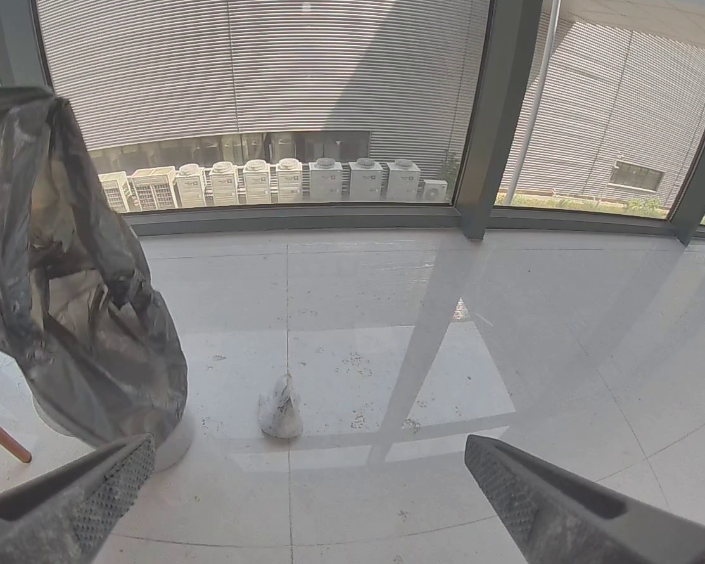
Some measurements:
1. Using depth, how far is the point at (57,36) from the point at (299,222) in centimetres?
99.2
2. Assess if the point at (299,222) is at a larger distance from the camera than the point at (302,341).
yep
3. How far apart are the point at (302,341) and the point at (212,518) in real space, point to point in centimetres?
42.1
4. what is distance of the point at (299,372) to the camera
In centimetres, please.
69.0
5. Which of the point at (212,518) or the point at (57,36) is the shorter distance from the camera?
point at (212,518)
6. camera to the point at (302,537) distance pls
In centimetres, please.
45.3
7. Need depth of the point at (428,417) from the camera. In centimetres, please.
64.1
